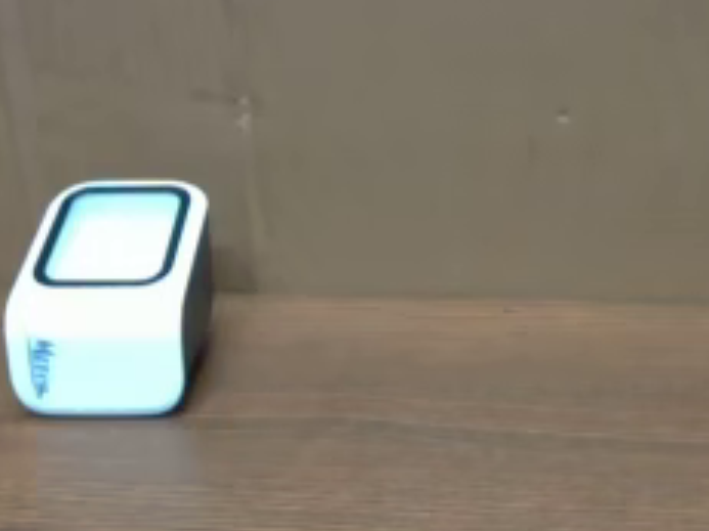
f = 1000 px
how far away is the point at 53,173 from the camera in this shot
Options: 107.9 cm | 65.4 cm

65.4 cm

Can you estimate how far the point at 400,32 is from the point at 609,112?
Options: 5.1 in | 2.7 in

5.1 in

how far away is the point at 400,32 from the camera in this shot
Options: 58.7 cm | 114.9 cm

58.7 cm

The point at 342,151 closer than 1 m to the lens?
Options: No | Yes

Yes

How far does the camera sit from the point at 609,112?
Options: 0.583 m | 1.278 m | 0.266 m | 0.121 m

0.583 m

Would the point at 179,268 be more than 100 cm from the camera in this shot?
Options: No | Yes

No

